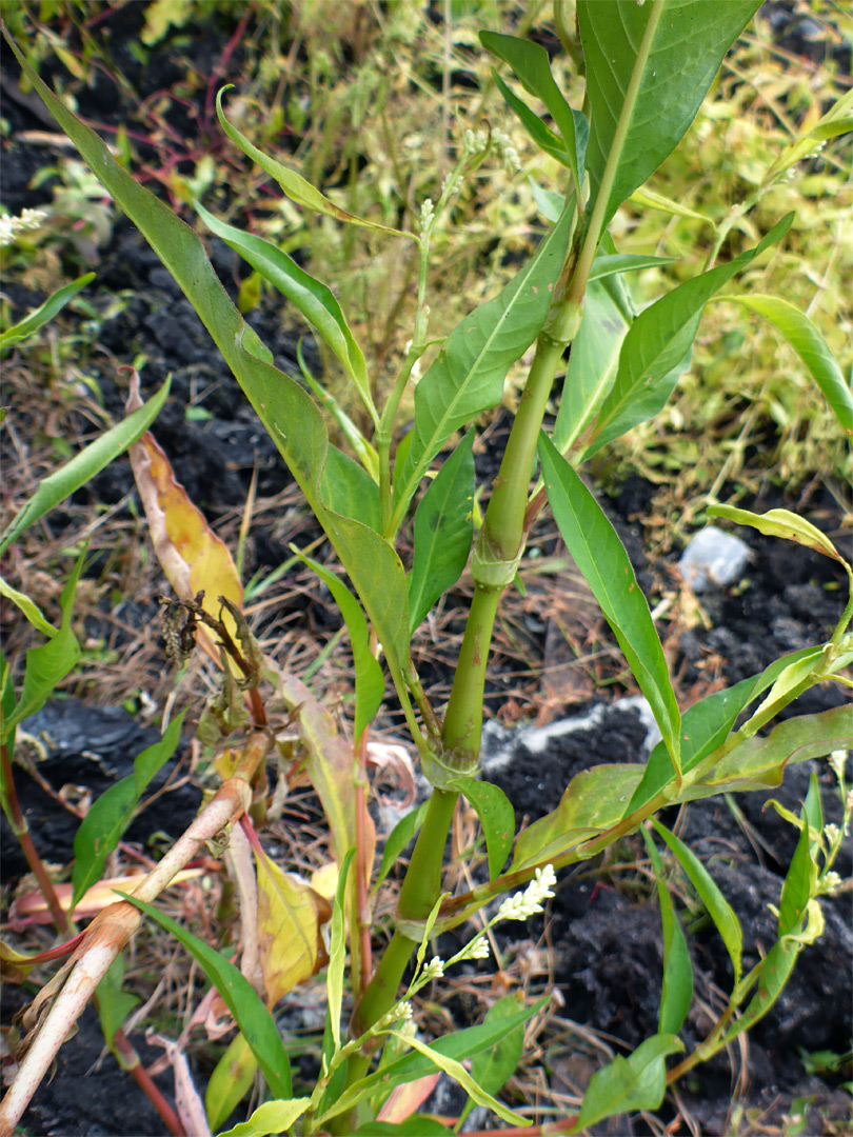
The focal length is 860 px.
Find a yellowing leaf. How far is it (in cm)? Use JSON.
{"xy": [182, 535], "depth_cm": 23.9}
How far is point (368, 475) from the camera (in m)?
0.19
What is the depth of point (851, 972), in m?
0.31
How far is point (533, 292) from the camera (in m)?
0.15
